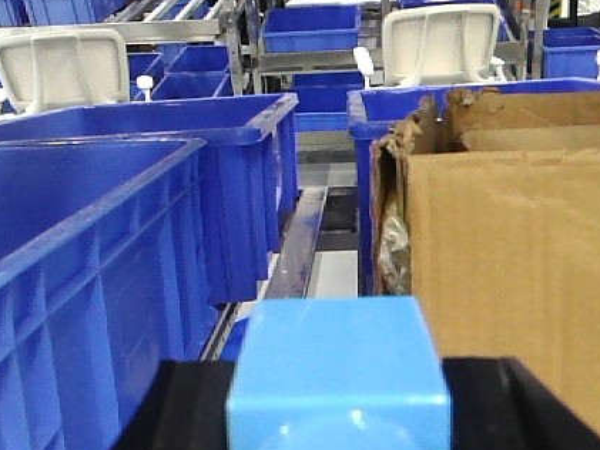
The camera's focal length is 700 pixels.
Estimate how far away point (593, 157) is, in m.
0.29
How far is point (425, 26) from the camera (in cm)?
228.8
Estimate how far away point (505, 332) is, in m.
0.31
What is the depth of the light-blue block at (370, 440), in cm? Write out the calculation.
True span ≈ 2.8 cm
Opposite edges: (229, 442), (449, 440)
Apparent span = √((449 - 229)² + (442 - 440)²) = 220 px
Depth = focal length × true span / apparent span = 700 × 2.8 / 220 = 8.9 cm
